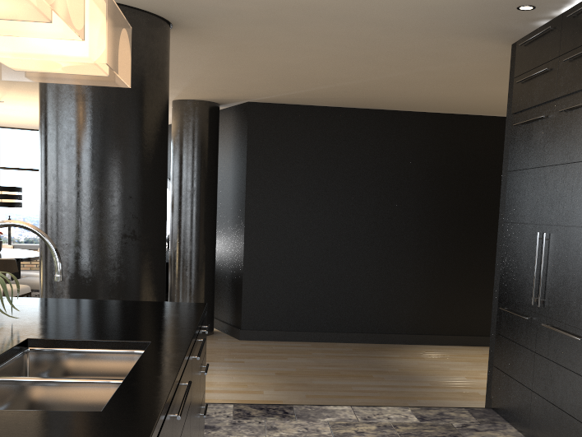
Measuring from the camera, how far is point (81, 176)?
4.51 m

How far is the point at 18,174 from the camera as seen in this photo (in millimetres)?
13059

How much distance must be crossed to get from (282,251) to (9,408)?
6.43m

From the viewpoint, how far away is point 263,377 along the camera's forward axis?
660cm

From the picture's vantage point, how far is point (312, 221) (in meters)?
8.47

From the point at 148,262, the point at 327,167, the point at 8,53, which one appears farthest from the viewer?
the point at 327,167

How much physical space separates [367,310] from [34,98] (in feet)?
15.6

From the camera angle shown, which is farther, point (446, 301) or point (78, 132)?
point (446, 301)

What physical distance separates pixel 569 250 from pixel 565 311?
0.33 metres

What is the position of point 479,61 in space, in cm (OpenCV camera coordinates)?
(145, -119, 567)

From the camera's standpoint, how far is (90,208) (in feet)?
14.9

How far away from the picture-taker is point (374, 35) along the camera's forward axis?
16.6ft

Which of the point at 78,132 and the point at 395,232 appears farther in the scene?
the point at 395,232

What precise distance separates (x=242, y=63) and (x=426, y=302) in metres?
3.82

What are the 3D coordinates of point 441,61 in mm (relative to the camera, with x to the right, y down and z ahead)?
(1171, -1207, 5747)

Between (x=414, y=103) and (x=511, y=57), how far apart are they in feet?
9.52

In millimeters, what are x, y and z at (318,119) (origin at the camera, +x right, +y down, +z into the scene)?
(319, -1116, 8460)

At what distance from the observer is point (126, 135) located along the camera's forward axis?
464 centimetres

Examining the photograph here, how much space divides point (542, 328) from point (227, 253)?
5257 millimetres

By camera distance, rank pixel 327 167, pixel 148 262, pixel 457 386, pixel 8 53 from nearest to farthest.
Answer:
pixel 8 53
pixel 148 262
pixel 457 386
pixel 327 167

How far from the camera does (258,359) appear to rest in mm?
7399

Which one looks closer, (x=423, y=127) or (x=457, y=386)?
(x=457, y=386)

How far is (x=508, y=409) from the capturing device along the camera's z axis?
4600mm
